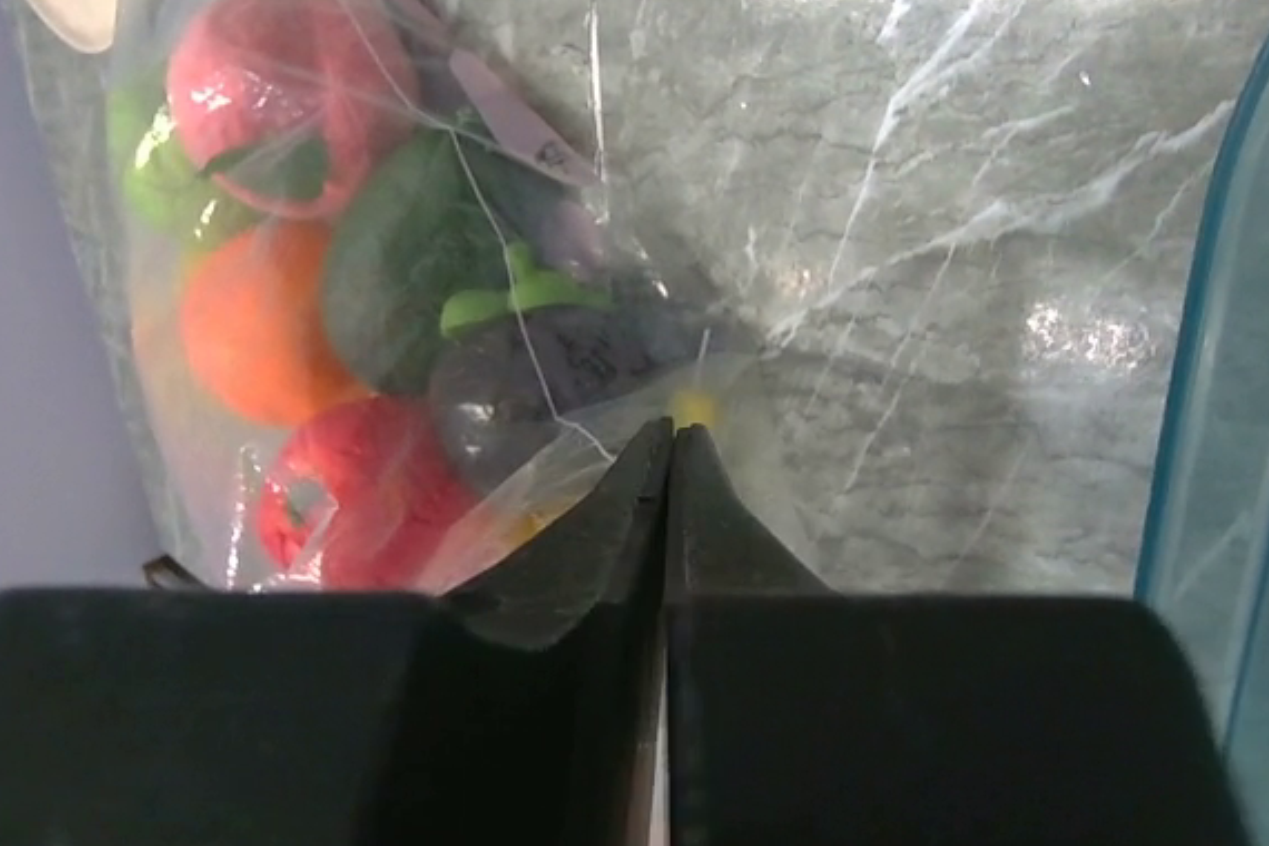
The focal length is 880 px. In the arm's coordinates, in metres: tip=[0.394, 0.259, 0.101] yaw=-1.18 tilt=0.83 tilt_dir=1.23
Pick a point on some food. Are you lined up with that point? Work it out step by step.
Food: at (250, 323)
Where the gripper would land if it went straight down: (907, 317)
Error right in the image ≈ -0.184 m
Error up in the image ≈ -0.022 m
Image right, in the arm's axes = (cos(yaw), sin(yaw)) = (cos(-1.18), sin(-1.18)) = (0.381, -0.925)
Image up, in the arm's axes = (-sin(yaw), cos(yaw)) = (0.925, 0.381)
Move = error right × image right + error up × image up = -0.184 × (0.381, -0.925) + (-0.022) × (0.925, 0.381) = (-0.090, 0.162) m
New position = tip + move = (0.394, 0.259) + (-0.090, 0.162) = (0.304, 0.421) m
Length of the move = √((-0.090)² + 0.162²) = 0.185 m
Lined up (within 0.02 m)? 0.185 ≥ 0.02, so no
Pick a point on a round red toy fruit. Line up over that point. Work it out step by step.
Round red toy fruit: at (364, 475)
Where the gripper would land if it went straight down: (907, 317)
Error right in the image ≈ -0.129 m
Error up in the image ≈ -0.056 m
Image right, in the arm's axes = (cos(yaw), sin(yaw)) = (cos(-1.18), sin(-1.18)) = (0.381, -0.925)
Image up, in the arm's axes = (-sin(yaw), cos(yaw)) = (0.925, 0.381)
Move = error right × image right + error up × image up = -0.129 × (0.381, -0.925) + (-0.056) × (0.925, 0.381) = (-0.101, 0.098) m
New position = tip + move = (0.394, 0.259) + (-0.101, 0.098) = (0.293, 0.357) m
Length of the move = √((-0.101)² + 0.098²) = 0.141 m
Lined up before the move (within 0.02 m)? 0.141 ≥ 0.02, so no
